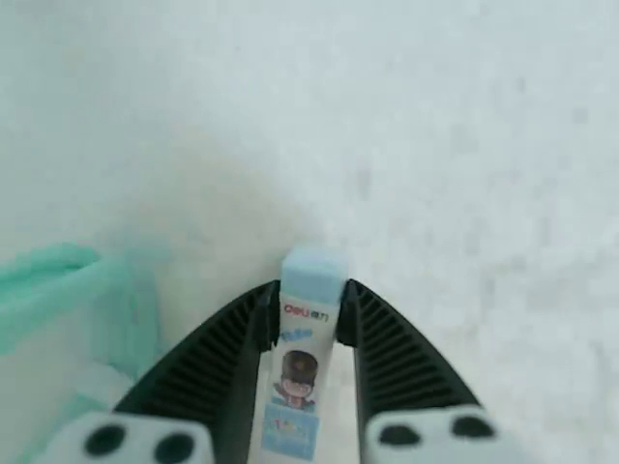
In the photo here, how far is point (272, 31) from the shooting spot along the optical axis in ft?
0.423

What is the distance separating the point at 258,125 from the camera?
5.45 inches

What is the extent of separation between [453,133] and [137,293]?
0.412ft

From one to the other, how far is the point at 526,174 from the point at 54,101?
0.506 ft

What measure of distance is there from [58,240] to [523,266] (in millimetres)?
165

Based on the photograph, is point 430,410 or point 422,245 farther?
point 422,245

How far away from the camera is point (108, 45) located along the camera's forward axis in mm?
138

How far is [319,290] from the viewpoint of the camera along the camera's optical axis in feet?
0.427

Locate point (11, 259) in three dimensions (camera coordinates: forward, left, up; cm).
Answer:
(16.9, 11.9, -1.1)

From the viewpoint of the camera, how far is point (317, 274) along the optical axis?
0.129 meters

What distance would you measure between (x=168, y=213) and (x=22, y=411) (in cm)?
12.1

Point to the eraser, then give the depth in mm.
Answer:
(302, 367), 139 mm

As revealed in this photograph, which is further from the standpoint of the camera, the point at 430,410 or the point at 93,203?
the point at 93,203

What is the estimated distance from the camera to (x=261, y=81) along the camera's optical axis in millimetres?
134

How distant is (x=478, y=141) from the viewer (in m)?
0.127

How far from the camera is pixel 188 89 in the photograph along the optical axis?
0.139 meters

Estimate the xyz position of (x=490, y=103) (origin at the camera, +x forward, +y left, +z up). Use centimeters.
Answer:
(12.4, -4.8, 3.6)

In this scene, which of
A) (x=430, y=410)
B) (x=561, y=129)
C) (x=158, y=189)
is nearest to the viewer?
(x=430, y=410)
